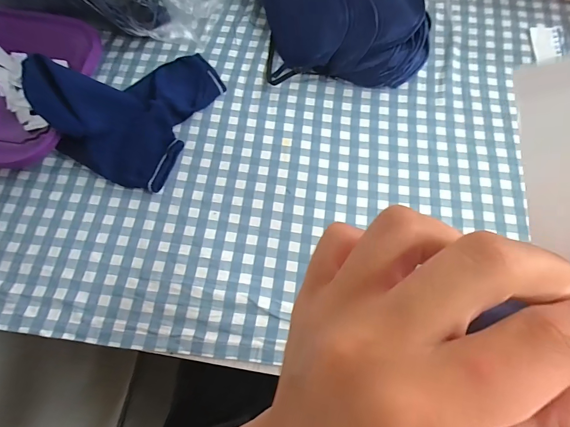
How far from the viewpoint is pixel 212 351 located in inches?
11.14

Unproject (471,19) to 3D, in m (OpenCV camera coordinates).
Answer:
(0.229, -0.238, 0.409)

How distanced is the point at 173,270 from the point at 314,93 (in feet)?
0.796

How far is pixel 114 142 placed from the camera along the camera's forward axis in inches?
12.37

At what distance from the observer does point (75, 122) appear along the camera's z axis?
312 mm

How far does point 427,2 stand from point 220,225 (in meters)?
0.379

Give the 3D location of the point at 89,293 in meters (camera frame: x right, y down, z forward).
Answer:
(-0.179, 0.073, 0.303)

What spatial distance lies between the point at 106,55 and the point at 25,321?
306 mm

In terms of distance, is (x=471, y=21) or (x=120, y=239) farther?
(x=471, y=21)

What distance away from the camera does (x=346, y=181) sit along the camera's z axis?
0.337 metres

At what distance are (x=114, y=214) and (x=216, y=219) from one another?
4.11 inches

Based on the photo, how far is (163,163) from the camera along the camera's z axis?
337 mm

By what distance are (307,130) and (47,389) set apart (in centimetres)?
63.3

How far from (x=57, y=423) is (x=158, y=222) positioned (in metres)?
0.633

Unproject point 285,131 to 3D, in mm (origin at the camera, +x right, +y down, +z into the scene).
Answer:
(0, -88, 359)

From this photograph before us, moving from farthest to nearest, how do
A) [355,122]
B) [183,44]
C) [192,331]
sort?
[183,44] > [355,122] > [192,331]

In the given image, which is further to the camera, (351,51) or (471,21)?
(471,21)

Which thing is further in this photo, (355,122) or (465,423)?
(355,122)

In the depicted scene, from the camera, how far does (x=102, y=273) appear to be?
1.018ft

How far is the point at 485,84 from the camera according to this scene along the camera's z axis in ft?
1.237

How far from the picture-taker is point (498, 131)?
0.357m

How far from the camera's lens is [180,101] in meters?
0.354

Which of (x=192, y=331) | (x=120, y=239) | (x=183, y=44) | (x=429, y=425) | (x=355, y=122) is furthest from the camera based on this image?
(x=183, y=44)
